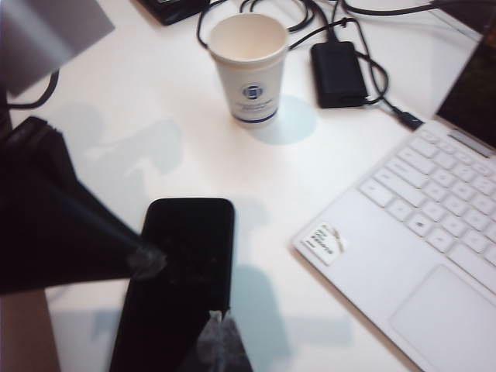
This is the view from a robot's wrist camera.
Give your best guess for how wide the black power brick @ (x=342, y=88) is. 4.9 cm or so.
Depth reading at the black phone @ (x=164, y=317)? 26.4 cm or so.
